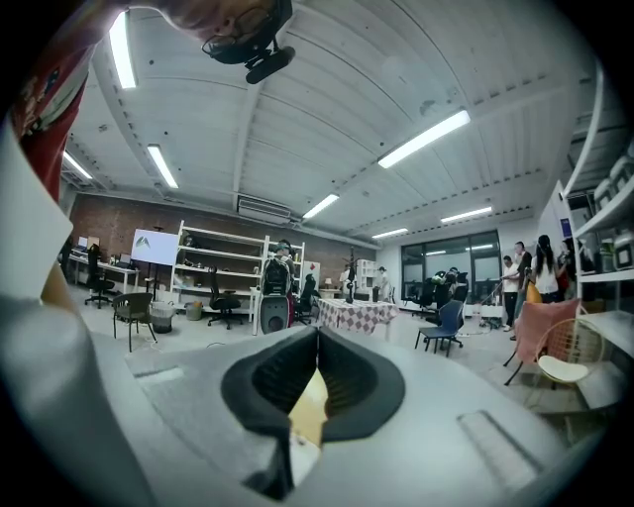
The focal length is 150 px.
depth of point [205, 148]
Reply in plain English.
Depth: 1.69 m.
In three-dimensional space, how far apart are point [421, 203] and point [366, 138]? Reply in plain English.
They're about 2.30 m apart.
Which is at less depth: point [235, 176] or point [368, 130]? Reply in plain English.
Point [368, 130] is in front.
